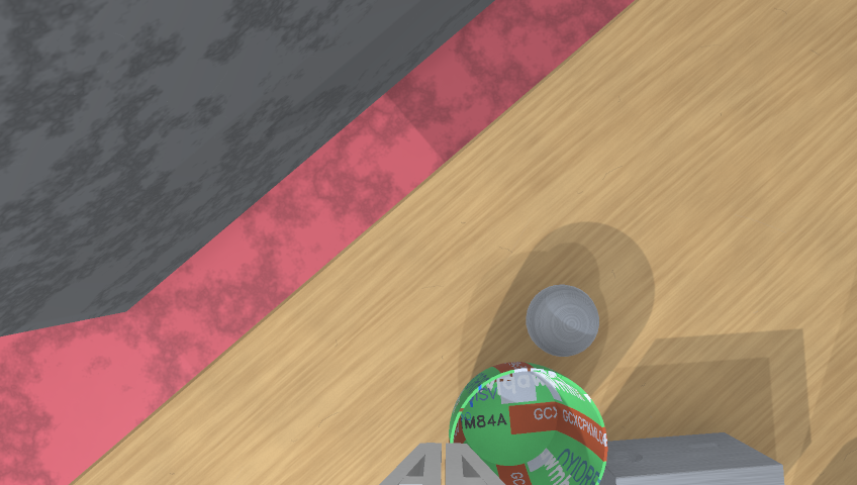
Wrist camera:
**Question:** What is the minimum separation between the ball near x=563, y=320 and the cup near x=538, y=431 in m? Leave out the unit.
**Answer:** 0.01

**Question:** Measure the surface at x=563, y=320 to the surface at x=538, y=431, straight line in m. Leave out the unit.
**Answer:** 0.08

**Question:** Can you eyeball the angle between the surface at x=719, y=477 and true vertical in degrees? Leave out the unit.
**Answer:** 90

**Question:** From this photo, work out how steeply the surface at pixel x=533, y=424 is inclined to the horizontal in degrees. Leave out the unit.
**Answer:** 0

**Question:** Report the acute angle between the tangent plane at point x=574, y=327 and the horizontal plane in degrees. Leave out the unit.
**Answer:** 8

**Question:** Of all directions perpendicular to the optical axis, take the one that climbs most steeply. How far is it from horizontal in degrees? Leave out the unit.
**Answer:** 2

